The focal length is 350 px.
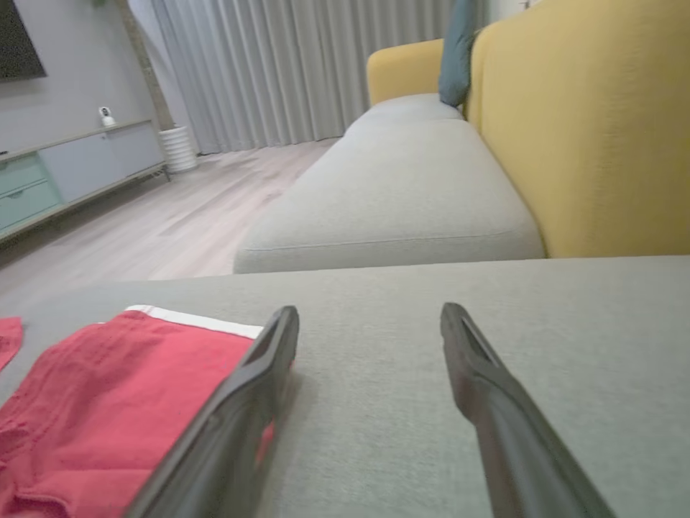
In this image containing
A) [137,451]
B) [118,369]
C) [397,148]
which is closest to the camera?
[137,451]

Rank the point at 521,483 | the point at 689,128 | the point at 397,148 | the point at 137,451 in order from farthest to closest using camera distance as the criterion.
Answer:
the point at 397,148 > the point at 689,128 > the point at 137,451 > the point at 521,483

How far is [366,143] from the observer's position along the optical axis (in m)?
1.187

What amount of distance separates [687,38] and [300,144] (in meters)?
3.657

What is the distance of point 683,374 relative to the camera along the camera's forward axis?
0.212m

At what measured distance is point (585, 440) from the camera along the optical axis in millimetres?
186

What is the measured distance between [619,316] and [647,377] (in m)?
0.071

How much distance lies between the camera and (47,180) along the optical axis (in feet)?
7.030

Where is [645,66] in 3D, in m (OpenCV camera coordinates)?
(0.332, -0.214, 0.376)

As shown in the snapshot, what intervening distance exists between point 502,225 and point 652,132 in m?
0.224

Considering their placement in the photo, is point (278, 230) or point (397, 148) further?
point (397, 148)

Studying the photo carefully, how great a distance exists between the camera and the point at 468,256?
561 millimetres

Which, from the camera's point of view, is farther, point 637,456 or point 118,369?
point 118,369

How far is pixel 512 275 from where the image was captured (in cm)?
36.1

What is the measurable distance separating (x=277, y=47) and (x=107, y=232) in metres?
2.435

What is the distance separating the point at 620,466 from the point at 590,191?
40.1 cm

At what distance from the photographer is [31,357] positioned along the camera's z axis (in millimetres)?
385

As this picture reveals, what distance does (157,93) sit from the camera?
3.273 m

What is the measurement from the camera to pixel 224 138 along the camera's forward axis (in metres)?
4.051

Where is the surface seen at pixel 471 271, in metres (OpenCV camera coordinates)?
(0.140, 0.014, 0.382)

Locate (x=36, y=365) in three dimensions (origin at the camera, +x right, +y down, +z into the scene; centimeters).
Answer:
(-19.1, 6.6, 21.8)

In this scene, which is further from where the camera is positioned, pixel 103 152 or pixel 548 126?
pixel 103 152

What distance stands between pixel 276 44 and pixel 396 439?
3.993 m
